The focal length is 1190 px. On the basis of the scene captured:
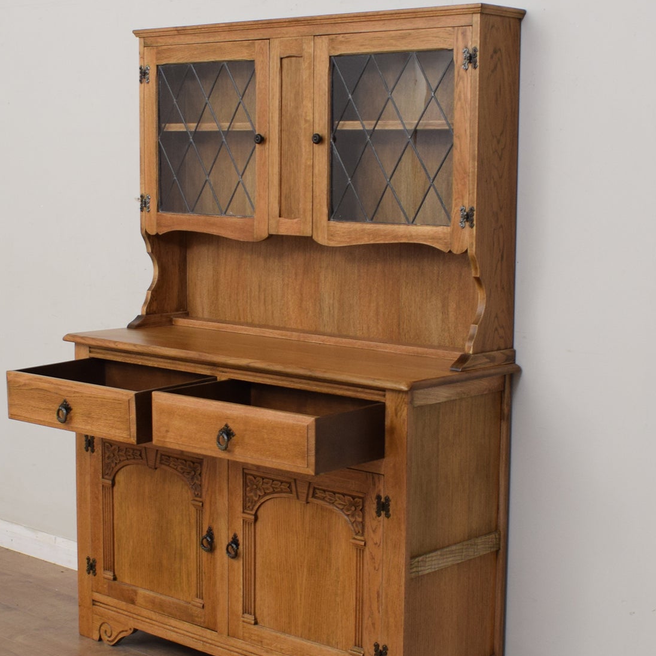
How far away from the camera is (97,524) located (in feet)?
11.6

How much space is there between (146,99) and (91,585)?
4.77 feet

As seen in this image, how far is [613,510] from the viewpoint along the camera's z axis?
2.94m

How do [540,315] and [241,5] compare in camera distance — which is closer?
[540,315]

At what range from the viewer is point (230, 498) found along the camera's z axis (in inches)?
125

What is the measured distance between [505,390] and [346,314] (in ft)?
1.81

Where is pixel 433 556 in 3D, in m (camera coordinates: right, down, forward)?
(0.26, 0.56, 2.91)

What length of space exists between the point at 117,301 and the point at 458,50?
66.4 inches

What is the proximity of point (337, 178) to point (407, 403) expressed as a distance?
0.68 m

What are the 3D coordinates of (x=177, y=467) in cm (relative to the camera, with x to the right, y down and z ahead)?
(-42, 39, 330)

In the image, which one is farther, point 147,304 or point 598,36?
point 147,304

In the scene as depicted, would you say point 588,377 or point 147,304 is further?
point 147,304

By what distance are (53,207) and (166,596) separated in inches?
61.6

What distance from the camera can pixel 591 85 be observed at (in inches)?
114

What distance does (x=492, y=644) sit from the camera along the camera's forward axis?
124 inches

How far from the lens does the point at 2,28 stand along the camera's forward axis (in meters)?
4.34

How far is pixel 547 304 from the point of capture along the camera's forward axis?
9.91 ft

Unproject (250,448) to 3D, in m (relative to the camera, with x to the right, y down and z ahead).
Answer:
(-0.18, 0.28, 2.79)

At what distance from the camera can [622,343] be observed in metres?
2.90

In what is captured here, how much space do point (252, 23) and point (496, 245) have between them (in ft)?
2.93

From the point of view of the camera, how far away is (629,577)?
115 inches
